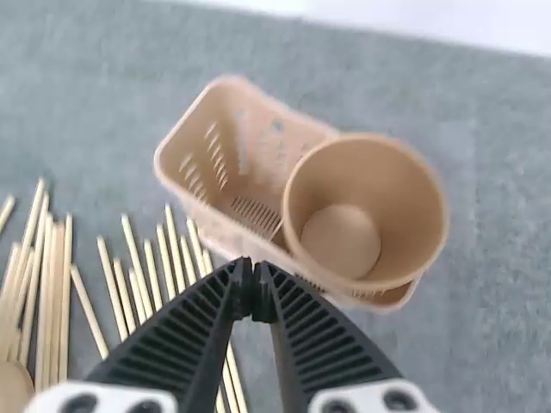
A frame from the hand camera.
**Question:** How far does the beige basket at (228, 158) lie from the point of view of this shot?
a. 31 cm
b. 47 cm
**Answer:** a

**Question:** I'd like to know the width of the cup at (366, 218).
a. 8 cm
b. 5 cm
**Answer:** a

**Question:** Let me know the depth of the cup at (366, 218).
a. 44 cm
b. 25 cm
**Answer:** b

